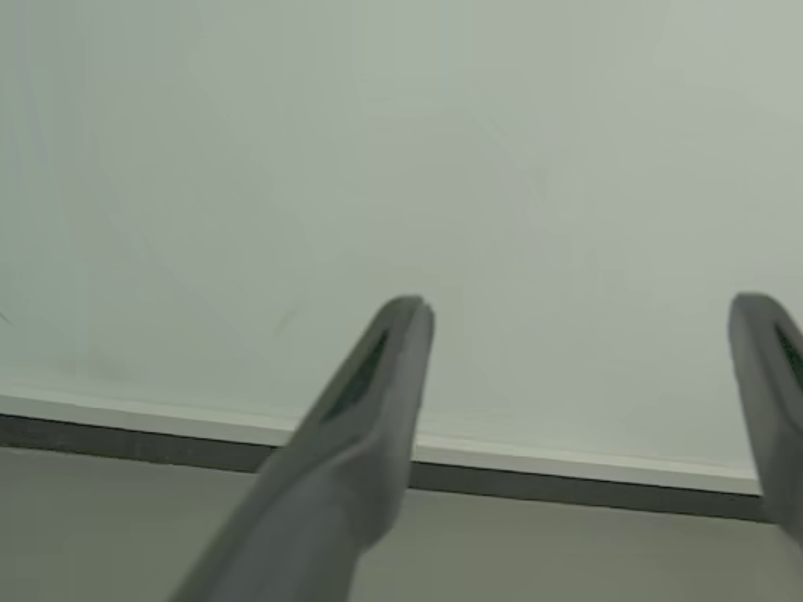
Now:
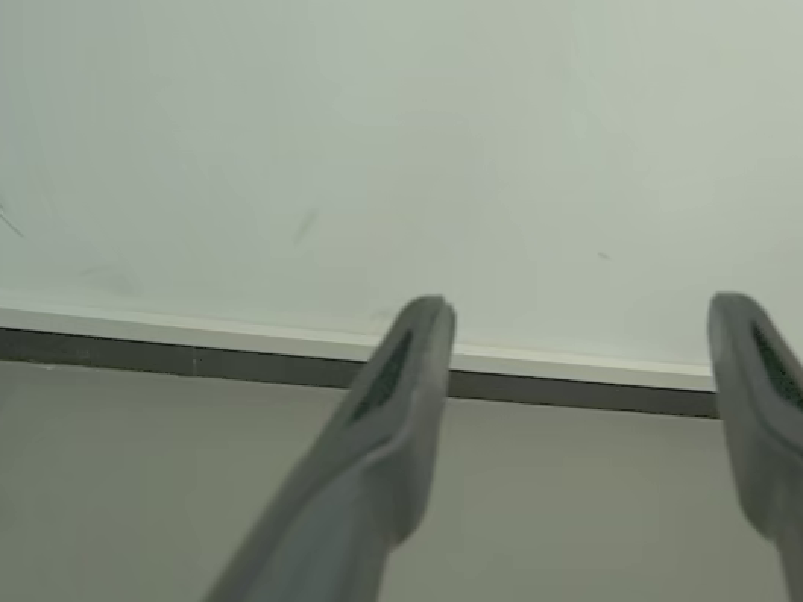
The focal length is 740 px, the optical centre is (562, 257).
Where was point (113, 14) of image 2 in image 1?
[113, 112]
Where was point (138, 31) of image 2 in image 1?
[137, 128]
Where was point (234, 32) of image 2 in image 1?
[231, 133]
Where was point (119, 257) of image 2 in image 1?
[101, 344]
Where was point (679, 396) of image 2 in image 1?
[655, 492]
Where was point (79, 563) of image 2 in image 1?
out of view
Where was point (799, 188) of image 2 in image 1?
[777, 292]
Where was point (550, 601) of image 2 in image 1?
out of view
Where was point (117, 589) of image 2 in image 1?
out of view
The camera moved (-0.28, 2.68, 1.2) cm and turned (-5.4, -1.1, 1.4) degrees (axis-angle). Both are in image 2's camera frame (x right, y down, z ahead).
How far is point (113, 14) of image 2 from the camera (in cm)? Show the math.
Match in image 1: (113, 112)
Lens distortion: too large to triangulate
Depth ~ 55.9 cm
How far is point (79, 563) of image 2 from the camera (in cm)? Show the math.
Match in image 1: out of view, so can't triangulate
Depth ~ 56.5 cm
